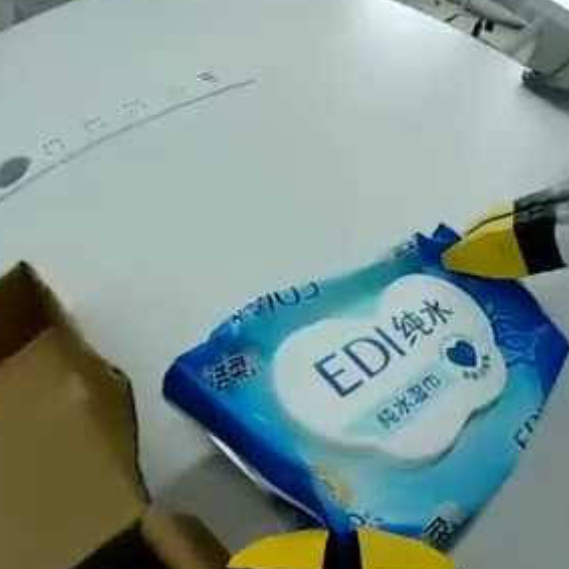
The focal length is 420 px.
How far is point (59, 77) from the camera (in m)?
0.341
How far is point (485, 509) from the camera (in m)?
0.200
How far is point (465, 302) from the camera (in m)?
0.195
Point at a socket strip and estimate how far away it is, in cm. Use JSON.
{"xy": [19, 169], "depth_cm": 26.2}
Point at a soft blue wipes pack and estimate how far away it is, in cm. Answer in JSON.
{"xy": [376, 391], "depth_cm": 14.5}
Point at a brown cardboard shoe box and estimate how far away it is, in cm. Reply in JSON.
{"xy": [11, 513], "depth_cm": 9.7}
